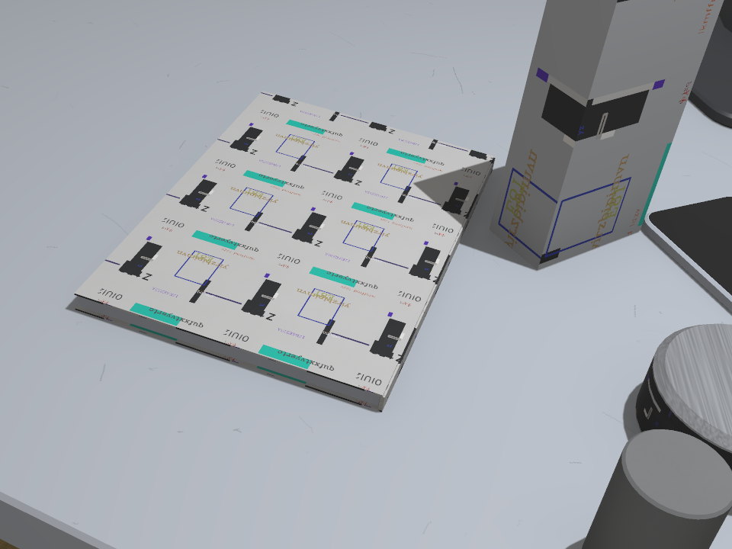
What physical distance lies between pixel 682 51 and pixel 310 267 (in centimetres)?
21.2

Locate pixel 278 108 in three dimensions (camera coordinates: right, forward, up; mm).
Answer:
(-53, 624, 101)

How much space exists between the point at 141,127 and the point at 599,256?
0.905 feet

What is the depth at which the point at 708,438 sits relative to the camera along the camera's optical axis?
16.48 inches

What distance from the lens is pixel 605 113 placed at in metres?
0.497

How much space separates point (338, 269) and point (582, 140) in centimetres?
13.5

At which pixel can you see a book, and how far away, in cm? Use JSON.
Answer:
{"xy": [298, 248], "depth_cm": 51.8}

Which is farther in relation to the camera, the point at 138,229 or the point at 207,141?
the point at 207,141

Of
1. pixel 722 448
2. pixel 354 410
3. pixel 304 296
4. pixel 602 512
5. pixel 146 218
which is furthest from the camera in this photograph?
pixel 146 218

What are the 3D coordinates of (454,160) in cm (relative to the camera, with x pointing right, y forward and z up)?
(5.2, 60.3, 6.7)

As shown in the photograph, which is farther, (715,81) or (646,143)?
(715,81)

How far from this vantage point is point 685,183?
2.090 feet

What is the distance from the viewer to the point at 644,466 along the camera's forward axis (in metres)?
0.363

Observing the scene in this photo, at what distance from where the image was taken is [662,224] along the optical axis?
1.909 feet

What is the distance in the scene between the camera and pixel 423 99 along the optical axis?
0.678 m

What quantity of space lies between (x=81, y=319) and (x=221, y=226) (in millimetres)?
89

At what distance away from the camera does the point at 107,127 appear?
23.69 inches

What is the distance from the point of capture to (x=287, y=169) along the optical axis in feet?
1.879
